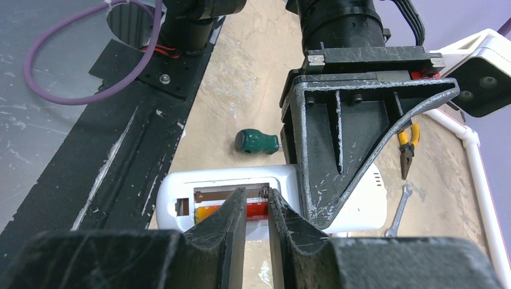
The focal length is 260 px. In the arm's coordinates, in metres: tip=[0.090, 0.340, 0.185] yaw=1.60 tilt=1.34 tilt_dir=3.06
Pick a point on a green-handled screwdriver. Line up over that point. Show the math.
Green-handled screwdriver: at (252, 141)
Where the gripper would land: (252, 197)
Offset right in the picture ≈ 0.057 m
Offset up in the picture ≈ 0.120 m
Picture right, in the arm's axes = (cos(yaw), sin(yaw)) = (cos(1.60), sin(1.60)) = (-0.029, 1.000)
Picture up, in the arm's axes = (-sin(yaw), cos(yaw)) = (-1.000, -0.029)
Move = offset right · picture right + offset up · picture up = 0.057 · (-0.029, 1.000) + 0.120 · (-1.000, -0.029) = (-0.122, 0.054) m
Goal = tip + move = (0.090, 0.340) + (-0.122, 0.054) = (-0.032, 0.394) m
Distance to move = √((-0.122)² + 0.054²) = 0.133 m
Already lined up (within 0.02 m)? 0.133 ≥ 0.02, so no
